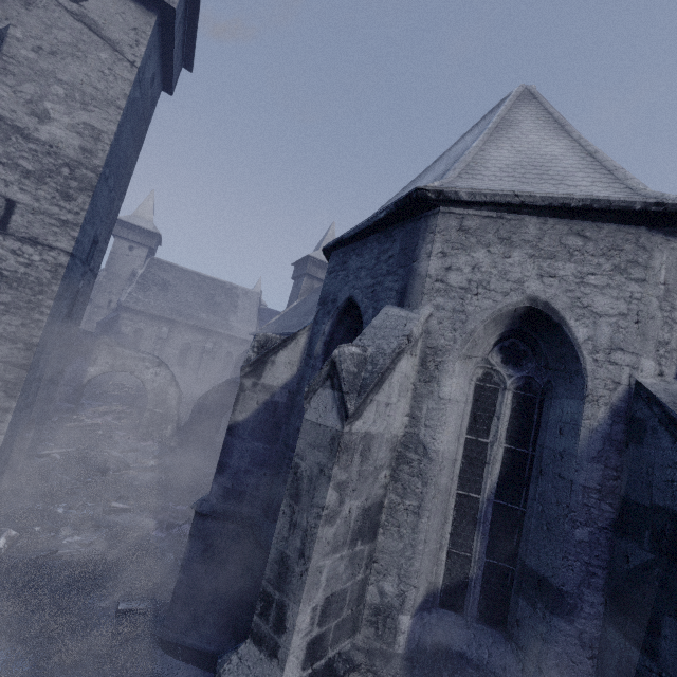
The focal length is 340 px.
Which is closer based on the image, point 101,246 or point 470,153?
point 470,153

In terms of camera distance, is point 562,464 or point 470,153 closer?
point 562,464

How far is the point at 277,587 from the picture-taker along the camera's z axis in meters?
3.10

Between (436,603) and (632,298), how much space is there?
3.98 m

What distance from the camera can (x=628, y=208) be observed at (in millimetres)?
3656

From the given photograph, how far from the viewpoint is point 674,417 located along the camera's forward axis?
3016 millimetres

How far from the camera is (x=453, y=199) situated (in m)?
4.16

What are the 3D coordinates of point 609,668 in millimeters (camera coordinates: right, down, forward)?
(2423, 2943, 3023)

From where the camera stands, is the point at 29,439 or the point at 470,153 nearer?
the point at 470,153

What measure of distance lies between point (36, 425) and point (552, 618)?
513 inches

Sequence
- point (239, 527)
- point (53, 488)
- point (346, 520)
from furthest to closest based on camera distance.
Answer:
point (53, 488) > point (239, 527) > point (346, 520)

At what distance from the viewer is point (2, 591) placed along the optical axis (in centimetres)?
558

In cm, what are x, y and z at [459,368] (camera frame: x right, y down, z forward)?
(141, 35, 395)

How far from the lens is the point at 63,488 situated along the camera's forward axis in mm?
9734

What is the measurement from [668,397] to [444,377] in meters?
2.04

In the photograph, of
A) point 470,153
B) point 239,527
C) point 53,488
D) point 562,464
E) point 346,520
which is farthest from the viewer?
point 53,488

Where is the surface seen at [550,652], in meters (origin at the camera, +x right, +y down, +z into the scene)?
(2.03, 3.00, 3.24)

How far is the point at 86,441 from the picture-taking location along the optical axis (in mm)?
13383

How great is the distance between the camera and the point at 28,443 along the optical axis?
32.5ft

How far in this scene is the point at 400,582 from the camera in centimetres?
366

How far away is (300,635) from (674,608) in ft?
9.97

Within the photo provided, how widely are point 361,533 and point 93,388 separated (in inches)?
1087

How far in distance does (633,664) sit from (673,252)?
13.1ft
